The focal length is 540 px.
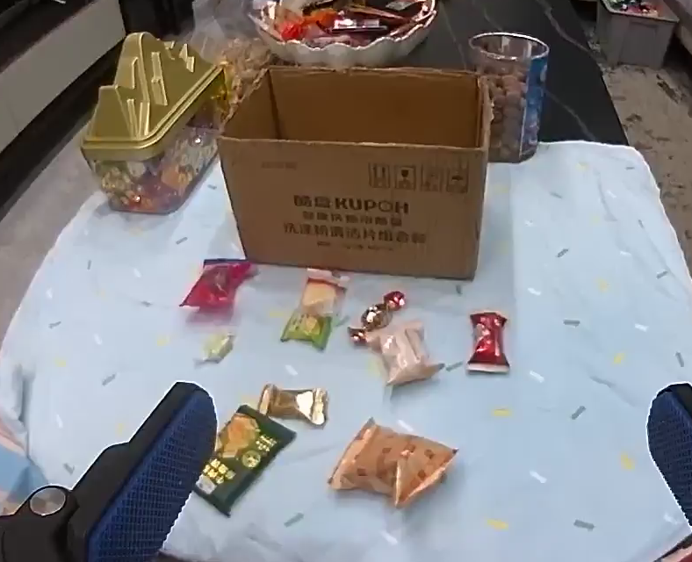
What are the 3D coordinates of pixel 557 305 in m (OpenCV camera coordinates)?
(0.196, 0.025, 0.481)

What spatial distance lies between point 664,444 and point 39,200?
1686 mm

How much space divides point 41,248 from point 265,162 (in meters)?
1.11

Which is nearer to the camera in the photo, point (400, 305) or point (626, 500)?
point (626, 500)

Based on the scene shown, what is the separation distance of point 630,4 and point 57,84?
2009mm

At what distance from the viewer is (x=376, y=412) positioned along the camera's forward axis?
43.2 cm

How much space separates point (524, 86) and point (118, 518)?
608 millimetres

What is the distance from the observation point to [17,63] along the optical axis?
1.28 m

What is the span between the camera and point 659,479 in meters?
0.35

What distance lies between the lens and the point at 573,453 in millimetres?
380

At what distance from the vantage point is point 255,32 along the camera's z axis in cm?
83.5

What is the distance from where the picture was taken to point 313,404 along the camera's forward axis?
43.7cm

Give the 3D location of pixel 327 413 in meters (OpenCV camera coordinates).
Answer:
(-0.017, 0.108, 0.436)

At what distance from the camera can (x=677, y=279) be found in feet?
1.56

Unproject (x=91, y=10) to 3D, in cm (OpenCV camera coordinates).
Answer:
(-90.7, -87.9, 154.1)

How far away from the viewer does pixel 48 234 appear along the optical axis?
4.329 ft

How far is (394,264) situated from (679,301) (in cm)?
28.5

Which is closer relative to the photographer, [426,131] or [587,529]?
[587,529]

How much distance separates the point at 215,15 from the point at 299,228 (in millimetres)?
476

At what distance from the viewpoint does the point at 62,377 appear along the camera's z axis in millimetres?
483

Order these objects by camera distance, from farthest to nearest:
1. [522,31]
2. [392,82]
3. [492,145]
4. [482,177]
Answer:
[522,31] → [492,145] → [392,82] → [482,177]

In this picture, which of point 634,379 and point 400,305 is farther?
point 400,305

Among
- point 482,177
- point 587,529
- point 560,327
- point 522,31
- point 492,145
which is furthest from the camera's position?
point 522,31
